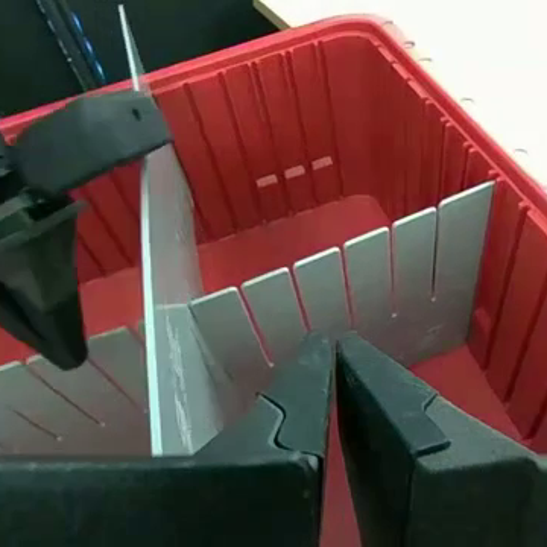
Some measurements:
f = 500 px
How far past the fingertips, in the pointing direction, is the bin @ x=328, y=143? Say it as you would aloud.
forty-three centimetres

Along the approach direction, how far is the grey divider @ x=271, y=294 past the fingertips? Say it as you would aloud.
seventeen centimetres

Based on this wrist cam shot, is the grey divider @ x=271, y=294 left of where the TCP is now?
yes

